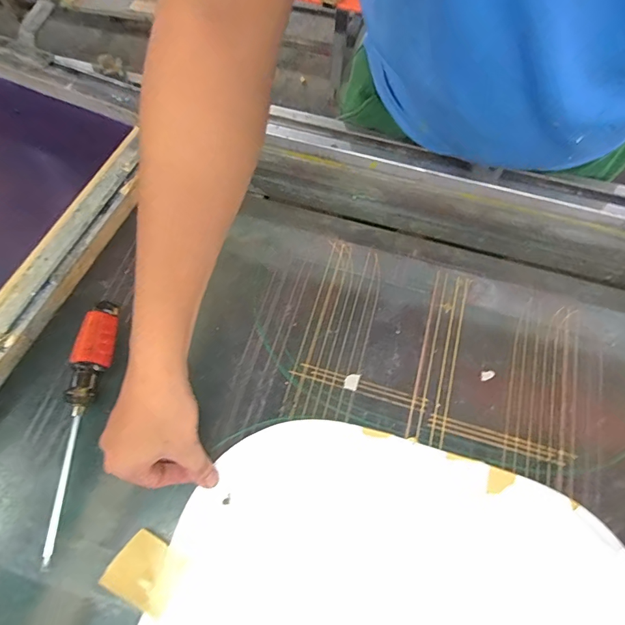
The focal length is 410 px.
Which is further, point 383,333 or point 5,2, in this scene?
point 5,2

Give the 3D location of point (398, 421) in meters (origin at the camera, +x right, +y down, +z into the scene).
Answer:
(0.085, 0.107, 0.400)

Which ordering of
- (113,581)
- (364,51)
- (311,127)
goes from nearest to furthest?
(113,581)
(364,51)
(311,127)

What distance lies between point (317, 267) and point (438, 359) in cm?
16.8

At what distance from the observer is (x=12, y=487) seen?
0.374m

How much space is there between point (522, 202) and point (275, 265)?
0.308 meters

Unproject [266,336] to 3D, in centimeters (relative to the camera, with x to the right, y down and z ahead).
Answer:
(-4.9, 2.6, 43.7)

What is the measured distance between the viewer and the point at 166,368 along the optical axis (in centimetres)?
29.6

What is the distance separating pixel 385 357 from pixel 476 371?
0.314 feet

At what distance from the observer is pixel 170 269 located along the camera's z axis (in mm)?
283

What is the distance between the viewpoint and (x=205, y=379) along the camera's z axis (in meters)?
0.416

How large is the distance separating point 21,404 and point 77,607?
0.195 metres

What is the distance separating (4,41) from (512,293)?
0.699 meters

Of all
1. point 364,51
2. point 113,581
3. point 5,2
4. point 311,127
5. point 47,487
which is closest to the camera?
point 113,581

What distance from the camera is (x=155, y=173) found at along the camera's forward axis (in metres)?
0.261

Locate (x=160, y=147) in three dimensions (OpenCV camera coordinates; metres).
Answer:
(-0.096, -0.104, 0.257)

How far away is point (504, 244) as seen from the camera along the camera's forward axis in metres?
0.514

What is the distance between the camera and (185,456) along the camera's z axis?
0.333 m

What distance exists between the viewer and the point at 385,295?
46.0 cm

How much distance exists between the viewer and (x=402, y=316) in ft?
1.475

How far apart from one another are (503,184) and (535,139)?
0.540 ft

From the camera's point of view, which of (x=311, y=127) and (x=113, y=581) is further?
(x=311, y=127)

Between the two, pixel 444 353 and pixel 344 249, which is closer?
pixel 444 353
